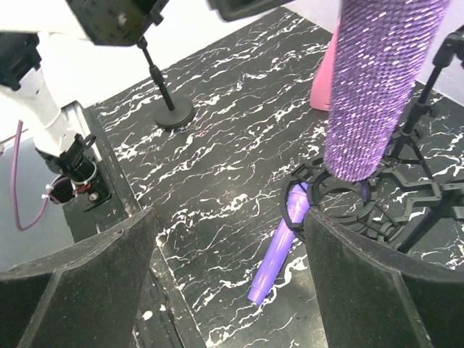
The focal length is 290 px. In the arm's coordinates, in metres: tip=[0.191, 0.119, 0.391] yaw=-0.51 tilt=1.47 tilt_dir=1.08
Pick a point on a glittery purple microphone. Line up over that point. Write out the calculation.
Glittery purple microphone: at (386, 35)
Spot straight below the gripper: (272, 320)
Offset right in the picture ≈ 0.073 m
Offset up in the picture ≈ 0.040 m
Picture right, in the arm's axes = (cos(yaw), sin(yaw)) = (cos(-0.51), sin(-0.51)) = (0.873, -0.488)
Picture up, in the arm's axes = (-sin(yaw), cos(yaw)) = (0.488, 0.873)
Move = offset right × picture right + offset up × picture up = 0.073 × (0.873, -0.488) + 0.040 × (0.488, 0.873) = (0.083, -0.001) m
New position = tip + move = (0.191, 0.119) + (0.083, -0.001) = (0.274, 0.118) m
Distance to move = √(0.083² + (-0.001)²) = 0.083 m
Lined up before moving (within 0.02 m)? 0.083 ≥ 0.02, so no
